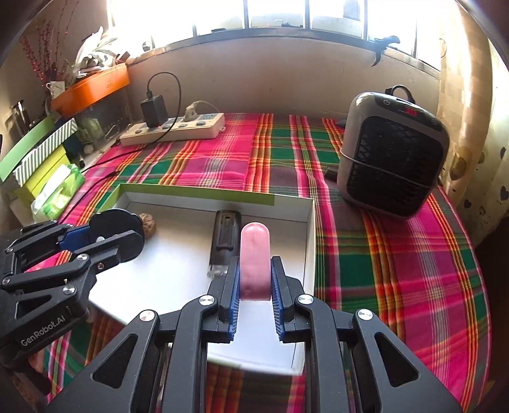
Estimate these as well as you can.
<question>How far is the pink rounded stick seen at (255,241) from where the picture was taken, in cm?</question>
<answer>approximately 11.4 centimetres</answer>
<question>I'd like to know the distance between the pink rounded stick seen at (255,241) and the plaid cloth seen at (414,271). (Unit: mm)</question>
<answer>approximately 179 millimetres</answer>
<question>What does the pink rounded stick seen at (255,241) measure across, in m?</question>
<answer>approximately 0.017 metres</answer>
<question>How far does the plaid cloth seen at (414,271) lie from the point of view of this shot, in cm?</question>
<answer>approximately 14.8 centimetres</answer>
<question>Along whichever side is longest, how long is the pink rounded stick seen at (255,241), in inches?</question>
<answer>approximately 1.8 inches</answer>
